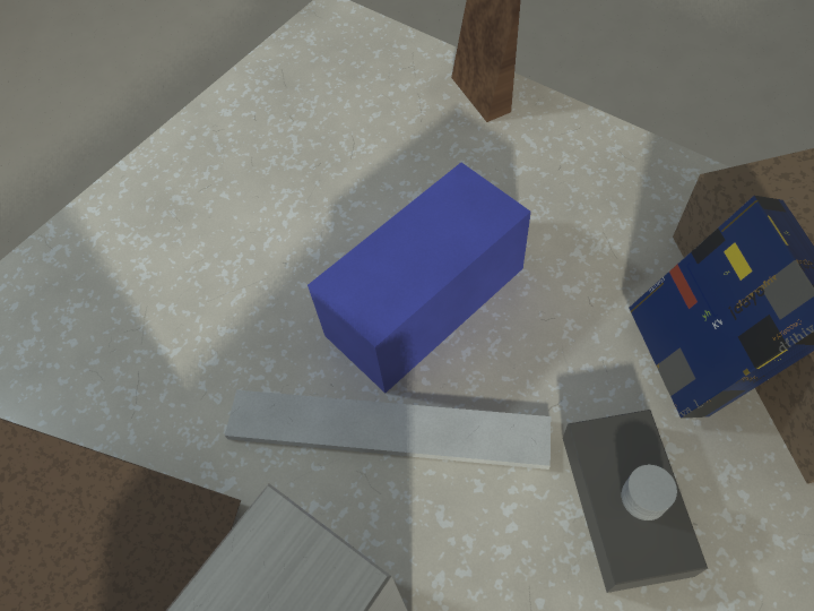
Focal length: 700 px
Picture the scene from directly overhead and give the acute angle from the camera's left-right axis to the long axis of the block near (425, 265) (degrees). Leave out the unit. 44
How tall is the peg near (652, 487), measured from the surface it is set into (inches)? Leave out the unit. 0.5
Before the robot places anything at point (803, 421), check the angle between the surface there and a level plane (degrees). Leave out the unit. 90
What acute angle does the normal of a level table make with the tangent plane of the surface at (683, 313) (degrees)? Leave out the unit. 28
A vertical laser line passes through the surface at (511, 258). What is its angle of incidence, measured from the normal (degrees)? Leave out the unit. 90
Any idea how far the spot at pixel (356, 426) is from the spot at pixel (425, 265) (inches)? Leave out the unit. 2.9
